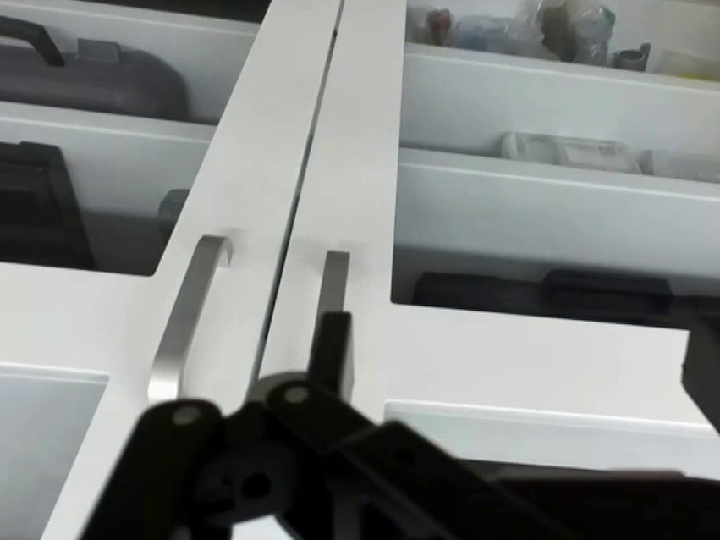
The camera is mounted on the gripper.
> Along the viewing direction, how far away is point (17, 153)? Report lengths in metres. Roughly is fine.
0.55 m
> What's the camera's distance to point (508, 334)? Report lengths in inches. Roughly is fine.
13 in
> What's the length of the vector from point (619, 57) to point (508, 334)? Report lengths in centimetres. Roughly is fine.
73 cm
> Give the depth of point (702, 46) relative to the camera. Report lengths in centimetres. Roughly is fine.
88 cm
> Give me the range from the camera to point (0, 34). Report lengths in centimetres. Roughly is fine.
67 cm
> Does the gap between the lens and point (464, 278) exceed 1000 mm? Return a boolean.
false
